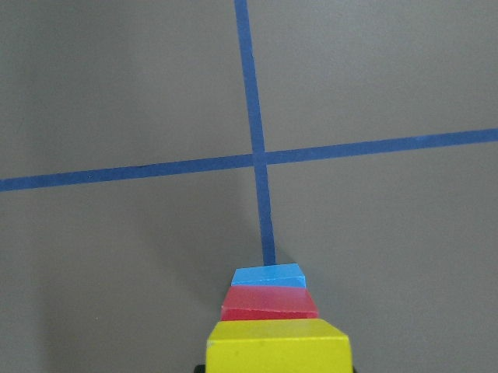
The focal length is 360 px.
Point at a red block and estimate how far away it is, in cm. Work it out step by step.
Position in the image: (251, 302)
Edge pixels: (224, 303), (313, 300)
Span in pixels = √((313 - 224)² + (303 - 300)²) = 89 px
Real span ≈ 4.9 cm
Depth = focal length · real span / span in pixels = 360 · 4.9 / 89 = 19.8 cm
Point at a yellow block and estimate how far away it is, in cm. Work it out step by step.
Position in the image: (298, 345)
Edge pixels: (207, 345), (349, 345)
Span in pixels = 349 - 207 = 142 px
Real span ≈ 5.4 cm
Depth = focal length · real span / span in pixels = 360 · 5.4 / 142 = 13.7 cm
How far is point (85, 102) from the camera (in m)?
0.29
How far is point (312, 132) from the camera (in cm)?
28.3
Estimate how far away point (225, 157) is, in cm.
28.6
